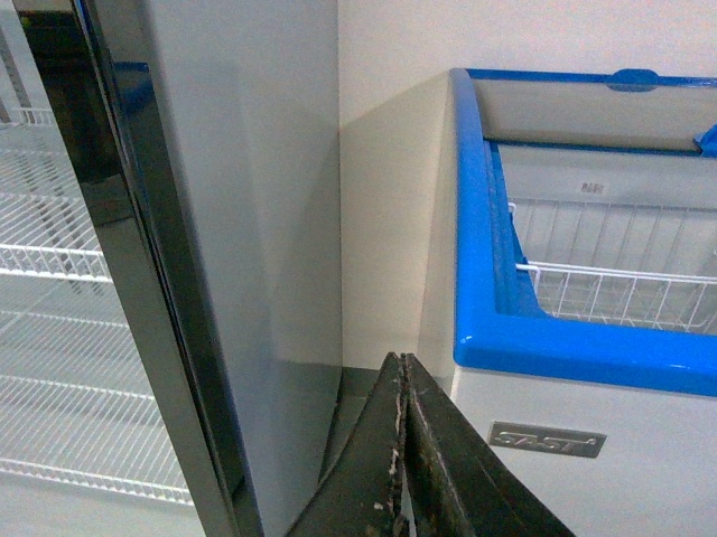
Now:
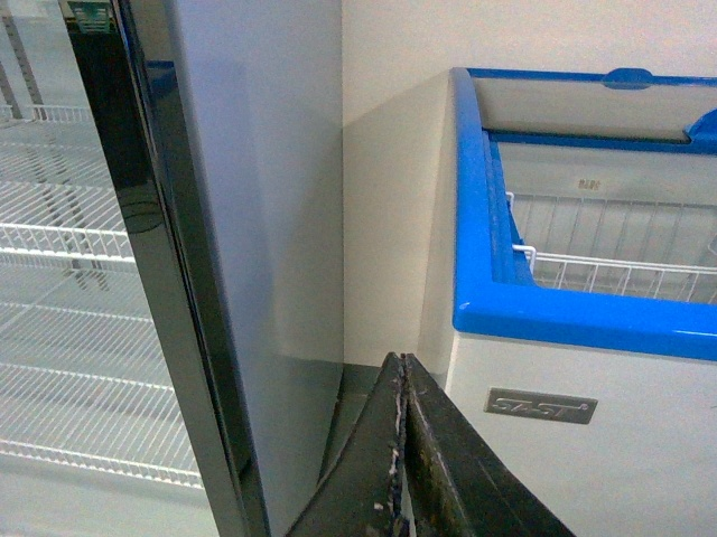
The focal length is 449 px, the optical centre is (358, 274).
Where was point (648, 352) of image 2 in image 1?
[662, 389]
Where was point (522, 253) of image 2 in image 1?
[526, 273]
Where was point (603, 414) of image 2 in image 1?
[612, 449]
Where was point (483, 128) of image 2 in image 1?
[484, 137]
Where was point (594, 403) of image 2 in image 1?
[602, 438]
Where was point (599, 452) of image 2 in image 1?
[609, 487]
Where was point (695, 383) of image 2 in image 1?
[713, 420]
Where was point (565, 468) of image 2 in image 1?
[571, 501]
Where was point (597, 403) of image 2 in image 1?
[606, 438]
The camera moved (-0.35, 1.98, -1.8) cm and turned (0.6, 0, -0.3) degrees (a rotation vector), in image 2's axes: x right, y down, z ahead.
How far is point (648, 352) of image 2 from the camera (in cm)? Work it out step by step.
Same point in image 1: (662, 389)
Lens distortion: small
Corrected for the turn = (662, 389) rotated by (-0.6, 0, 0.3) degrees = (662, 396)
Disparity in y = 396 − 352 = 44 px
Pixels from centre = 396 − 274 = 122 px
Depth = (focal length × move down − pixels from centre × move ahead) / disparity = (449 × 1.98 − 122 × (-1.8)) / 44 = (889.02 − (-219.6)) / 44 = 1108.62 / 44 = 25.2 cm
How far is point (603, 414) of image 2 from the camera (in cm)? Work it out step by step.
Same point in image 1: (612, 449)
Lens distortion: small
Corrected for the turn = (612, 449) rotated by (-0.6, 0, 0.3) degrees = (612, 456)
Disparity in y = 456 − 414 = 42 px
Pixels from centre = 456 − 274 = 182 px
Depth = (focal length × move down − pixels from centre × move ahead) / disparity = (449 × 1.98 − 182 × (-1.8)) / 42 = (889.02 − (-327.6)) / 42 = 1216.62 / 42 = 29.0 cm
